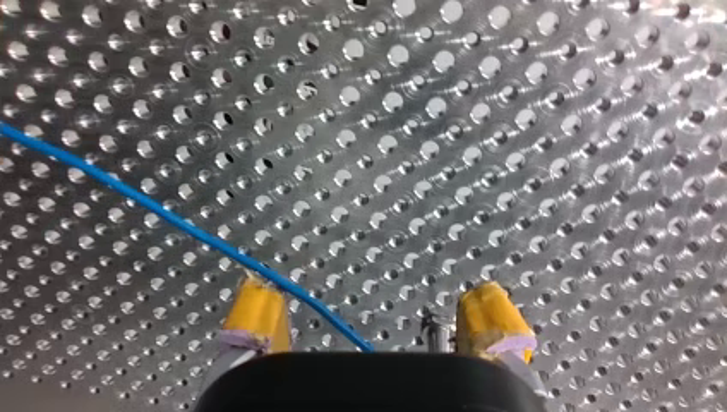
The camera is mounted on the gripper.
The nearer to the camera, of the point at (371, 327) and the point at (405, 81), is the point at (405, 81).
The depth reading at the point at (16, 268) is 30.3 cm.
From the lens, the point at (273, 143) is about 25.2 cm away.
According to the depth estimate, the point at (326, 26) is 22.7 cm from the camera.
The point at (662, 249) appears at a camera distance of 25.2 cm.
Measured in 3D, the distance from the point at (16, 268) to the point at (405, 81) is 25.0 cm.
